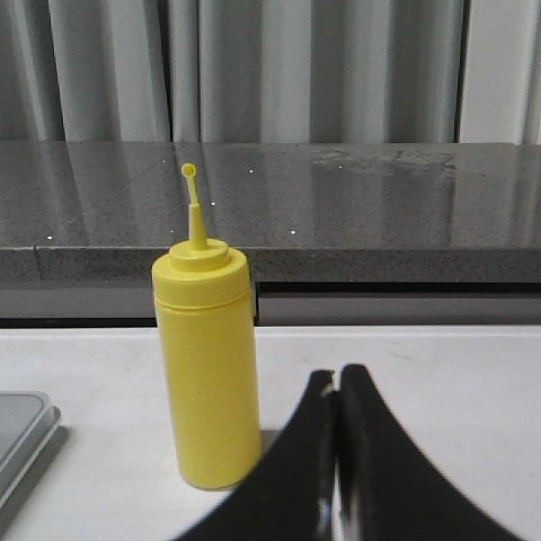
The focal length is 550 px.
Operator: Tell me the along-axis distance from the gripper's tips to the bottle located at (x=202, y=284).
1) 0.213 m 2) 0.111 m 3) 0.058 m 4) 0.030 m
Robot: 1
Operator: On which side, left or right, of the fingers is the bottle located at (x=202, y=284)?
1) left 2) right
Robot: 1
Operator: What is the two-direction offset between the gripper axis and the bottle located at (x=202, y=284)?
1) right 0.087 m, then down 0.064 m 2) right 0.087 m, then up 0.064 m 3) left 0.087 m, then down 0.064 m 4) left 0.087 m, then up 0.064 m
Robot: 3
